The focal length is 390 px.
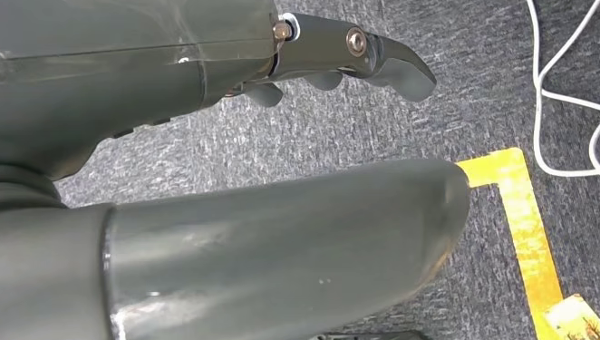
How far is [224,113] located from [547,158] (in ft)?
2.257

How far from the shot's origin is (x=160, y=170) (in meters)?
1.042

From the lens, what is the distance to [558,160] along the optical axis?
22.98 inches

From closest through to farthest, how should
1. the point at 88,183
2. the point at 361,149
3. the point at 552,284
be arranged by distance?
the point at 552,284
the point at 361,149
the point at 88,183

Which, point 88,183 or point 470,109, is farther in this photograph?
point 88,183

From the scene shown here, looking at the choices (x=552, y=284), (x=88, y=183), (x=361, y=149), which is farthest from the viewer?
(x=88, y=183)

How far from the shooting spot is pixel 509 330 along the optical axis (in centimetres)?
57.0

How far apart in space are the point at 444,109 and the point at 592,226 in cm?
29.5

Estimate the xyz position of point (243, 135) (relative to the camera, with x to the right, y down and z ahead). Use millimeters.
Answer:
(-129, -78, 922)

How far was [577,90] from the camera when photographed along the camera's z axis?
59.0cm

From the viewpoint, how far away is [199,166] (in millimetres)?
974

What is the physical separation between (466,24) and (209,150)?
61.8cm

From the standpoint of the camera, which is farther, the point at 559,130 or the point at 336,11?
the point at 336,11

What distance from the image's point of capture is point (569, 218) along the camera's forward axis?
55.9cm

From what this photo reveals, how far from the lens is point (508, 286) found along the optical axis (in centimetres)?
58.3

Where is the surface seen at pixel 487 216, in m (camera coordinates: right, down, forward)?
(0.304, 0.075, 0.617)

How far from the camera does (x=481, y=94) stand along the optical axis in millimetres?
666

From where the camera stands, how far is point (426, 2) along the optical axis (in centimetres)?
75.0

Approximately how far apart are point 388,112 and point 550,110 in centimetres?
27.1

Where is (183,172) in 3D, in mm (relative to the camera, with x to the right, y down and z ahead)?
(-289, 8, 998)

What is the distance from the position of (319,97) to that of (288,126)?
0.091 meters

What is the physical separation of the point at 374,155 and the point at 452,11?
29.9cm

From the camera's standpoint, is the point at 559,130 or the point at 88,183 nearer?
the point at 559,130
